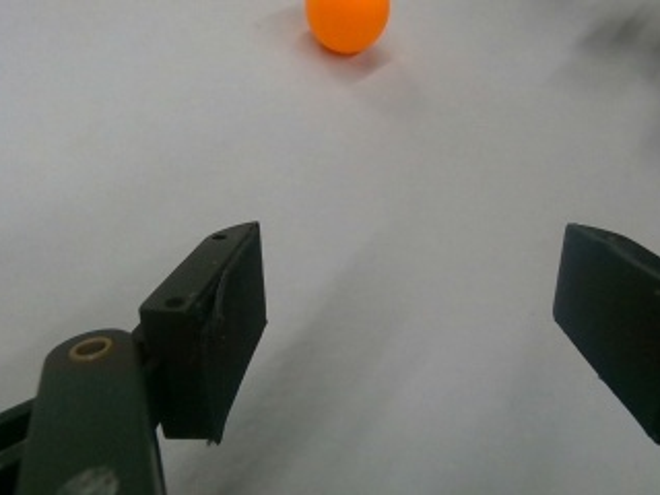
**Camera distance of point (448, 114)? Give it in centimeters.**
21.6 centimeters

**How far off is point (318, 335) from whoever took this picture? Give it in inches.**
5.7 inches

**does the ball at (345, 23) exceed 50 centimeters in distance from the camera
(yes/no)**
No

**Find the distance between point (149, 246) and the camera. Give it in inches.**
6.0 inches

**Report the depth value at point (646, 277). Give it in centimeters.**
7.1 centimeters

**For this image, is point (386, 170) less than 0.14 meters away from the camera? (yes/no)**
No

